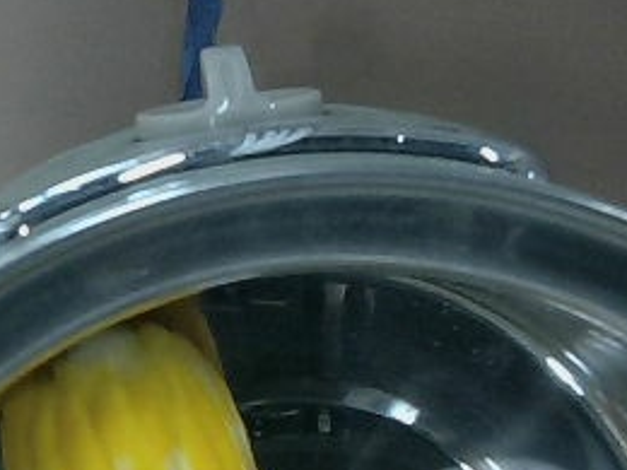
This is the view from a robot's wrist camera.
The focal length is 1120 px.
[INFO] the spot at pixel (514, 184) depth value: 19cm
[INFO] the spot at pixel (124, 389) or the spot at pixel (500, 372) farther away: The spot at pixel (500, 372)
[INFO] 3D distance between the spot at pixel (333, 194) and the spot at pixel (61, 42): 15cm
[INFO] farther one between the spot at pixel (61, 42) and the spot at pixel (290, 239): The spot at pixel (61, 42)
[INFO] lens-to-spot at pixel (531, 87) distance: 32cm
